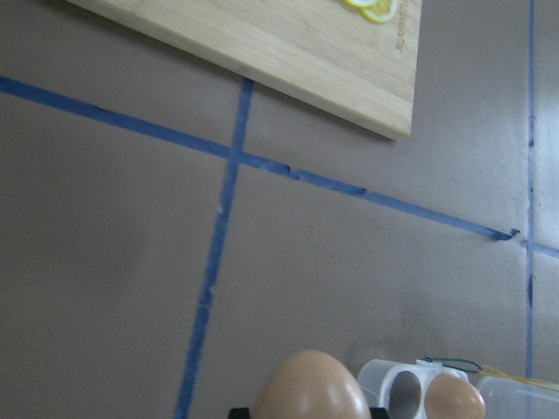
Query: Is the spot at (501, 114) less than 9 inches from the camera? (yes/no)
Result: No
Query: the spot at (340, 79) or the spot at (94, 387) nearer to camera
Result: spot at (94, 387)
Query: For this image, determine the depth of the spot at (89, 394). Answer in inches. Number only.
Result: 9.7
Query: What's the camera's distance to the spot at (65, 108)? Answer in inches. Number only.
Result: 10.3
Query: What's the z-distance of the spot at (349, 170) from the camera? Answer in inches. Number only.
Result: 14.6
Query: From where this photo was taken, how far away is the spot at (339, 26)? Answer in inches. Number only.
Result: 14.5
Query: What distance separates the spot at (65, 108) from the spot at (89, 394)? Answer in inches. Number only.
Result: 7.1
